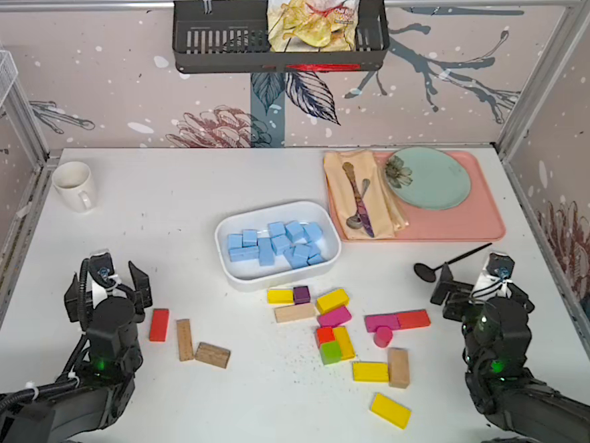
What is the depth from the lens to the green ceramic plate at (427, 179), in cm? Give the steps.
Actual size ≈ 20.2 cm
Edges: (384, 179), (470, 179)
Size in pixels = 470 − 384 = 86 px
Focal length ≈ 490 px
Distance from the camera = focal length × actual size / size in pixels = 490 × 20.2 / 86 = 115.1 cm
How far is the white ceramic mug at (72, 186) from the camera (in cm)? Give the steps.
Actual size ≈ 11.0 cm
Edges: (72, 160), (72, 211)
Size in pixels = 211 − 160 = 51 px
Distance from the camera = focal length × actual size / size in pixels = 490 × 11.0 / 51 = 105.7 cm
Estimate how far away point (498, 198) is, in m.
1.122
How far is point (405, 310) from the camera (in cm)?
94.3
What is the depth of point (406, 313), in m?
0.939
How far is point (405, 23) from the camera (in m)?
1.027
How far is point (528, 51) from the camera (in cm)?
106.4
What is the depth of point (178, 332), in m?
0.916
